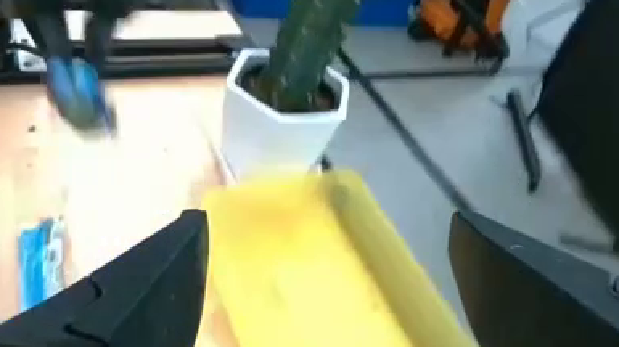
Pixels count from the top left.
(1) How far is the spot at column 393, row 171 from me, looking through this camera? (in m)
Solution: 2.085 meters
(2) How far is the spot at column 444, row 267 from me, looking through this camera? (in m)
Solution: 1.785 meters
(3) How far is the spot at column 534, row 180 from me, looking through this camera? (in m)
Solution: 2.253 meters
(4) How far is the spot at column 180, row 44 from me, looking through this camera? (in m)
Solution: 0.774 meters
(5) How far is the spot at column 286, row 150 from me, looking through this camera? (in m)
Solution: 0.547 meters
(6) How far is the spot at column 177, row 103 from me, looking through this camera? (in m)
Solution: 0.701 meters
